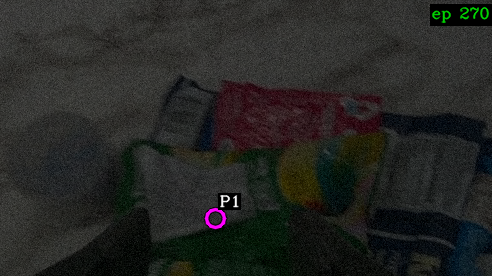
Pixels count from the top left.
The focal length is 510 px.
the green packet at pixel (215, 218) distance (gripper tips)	5 inches
